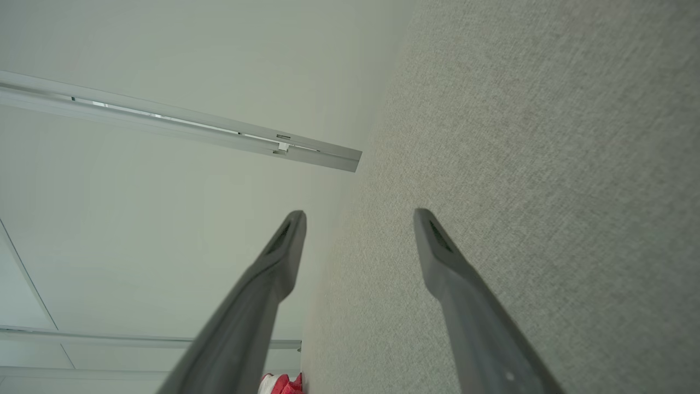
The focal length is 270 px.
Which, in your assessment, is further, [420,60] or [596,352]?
[420,60]

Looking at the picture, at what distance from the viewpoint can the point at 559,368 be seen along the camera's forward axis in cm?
11.7

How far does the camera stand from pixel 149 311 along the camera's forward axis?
1032mm

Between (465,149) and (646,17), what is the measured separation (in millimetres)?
105

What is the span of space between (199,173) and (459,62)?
745mm

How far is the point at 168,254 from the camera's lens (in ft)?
2.947

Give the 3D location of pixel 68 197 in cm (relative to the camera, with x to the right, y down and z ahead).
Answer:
(-79.8, 0.2, 73.4)

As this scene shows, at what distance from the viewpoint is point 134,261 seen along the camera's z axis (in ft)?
2.927

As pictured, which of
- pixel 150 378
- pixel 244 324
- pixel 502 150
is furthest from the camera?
pixel 150 378

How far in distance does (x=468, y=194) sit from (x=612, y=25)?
0.354ft

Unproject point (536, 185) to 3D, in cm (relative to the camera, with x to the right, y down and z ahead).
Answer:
(9.6, -0.6, 13.8)

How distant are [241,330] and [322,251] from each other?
928 mm

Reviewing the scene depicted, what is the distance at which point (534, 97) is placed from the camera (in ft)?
0.482

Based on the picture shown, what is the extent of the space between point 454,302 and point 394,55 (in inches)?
26.66

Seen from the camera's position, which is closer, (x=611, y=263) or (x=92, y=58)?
(x=611, y=263)

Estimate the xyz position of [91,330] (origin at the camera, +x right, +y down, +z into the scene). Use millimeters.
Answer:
(-1045, 542, 1042)

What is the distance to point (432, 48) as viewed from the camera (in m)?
0.259

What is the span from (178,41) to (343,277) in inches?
23.94

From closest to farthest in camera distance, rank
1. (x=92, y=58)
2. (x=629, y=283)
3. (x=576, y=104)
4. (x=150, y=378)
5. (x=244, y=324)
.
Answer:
(x=244, y=324) < (x=629, y=283) < (x=576, y=104) < (x=92, y=58) < (x=150, y=378)

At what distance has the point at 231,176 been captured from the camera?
77.0 cm

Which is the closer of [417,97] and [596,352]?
[596,352]

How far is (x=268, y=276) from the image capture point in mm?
78

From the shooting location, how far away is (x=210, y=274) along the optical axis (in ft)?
3.200
